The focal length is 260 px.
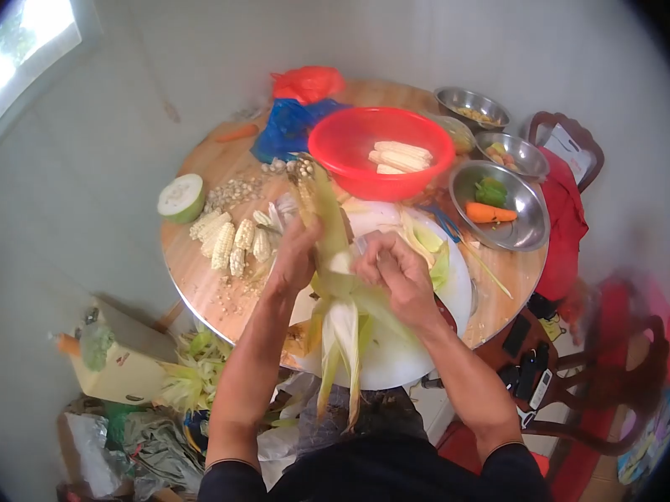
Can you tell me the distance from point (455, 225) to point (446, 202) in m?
0.081

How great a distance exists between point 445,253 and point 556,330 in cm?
133.4

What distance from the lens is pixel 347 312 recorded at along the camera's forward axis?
376mm

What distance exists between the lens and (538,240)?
0.509 meters

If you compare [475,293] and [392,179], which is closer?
[475,293]

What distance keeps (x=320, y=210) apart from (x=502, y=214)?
0.531m

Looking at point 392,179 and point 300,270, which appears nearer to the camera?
point 300,270

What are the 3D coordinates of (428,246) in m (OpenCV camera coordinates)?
(0.199, -0.010, 0.524)

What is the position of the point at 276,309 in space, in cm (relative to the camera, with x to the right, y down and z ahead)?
(-8.2, 8.3, 35.5)

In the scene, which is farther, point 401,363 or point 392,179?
point 392,179

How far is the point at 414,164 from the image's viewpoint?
1.950 feet

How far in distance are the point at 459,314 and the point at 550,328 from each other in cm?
121.8

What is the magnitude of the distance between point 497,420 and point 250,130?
1068 mm

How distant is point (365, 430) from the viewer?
0.434 metres

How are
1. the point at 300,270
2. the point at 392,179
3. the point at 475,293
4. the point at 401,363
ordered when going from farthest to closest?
the point at 392,179
the point at 475,293
the point at 401,363
the point at 300,270

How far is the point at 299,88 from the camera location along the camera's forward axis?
36.03 inches

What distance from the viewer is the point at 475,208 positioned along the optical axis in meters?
0.567

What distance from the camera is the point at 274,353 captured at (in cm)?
34.8

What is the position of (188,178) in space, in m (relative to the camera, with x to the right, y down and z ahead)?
(-0.408, -0.206, 0.619)

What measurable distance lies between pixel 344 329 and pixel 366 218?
32.6cm

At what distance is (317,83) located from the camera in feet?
3.044

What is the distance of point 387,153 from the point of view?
65.3 centimetres

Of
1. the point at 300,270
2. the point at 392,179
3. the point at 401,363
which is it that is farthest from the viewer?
the point at 392,179
